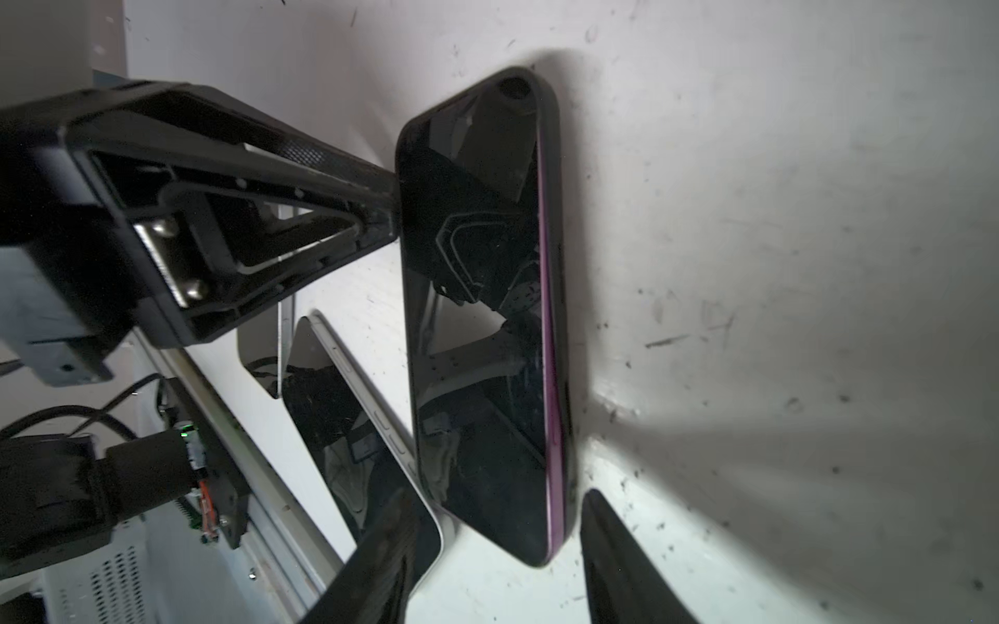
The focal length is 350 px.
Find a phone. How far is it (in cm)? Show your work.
Position in the image: (476, 152)
Edge pixels: (475, 86), (493, 542)
Apparent span = √((493 - 475)² + (542 - 86)²) = 456 px
Actual span ≈ 14.9 cm
Distance = focal length × actual span / apparent span = 350 × 14.9 / 456 = 11.4 cm
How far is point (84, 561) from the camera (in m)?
0.531
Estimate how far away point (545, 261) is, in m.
0.105
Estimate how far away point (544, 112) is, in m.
0.100
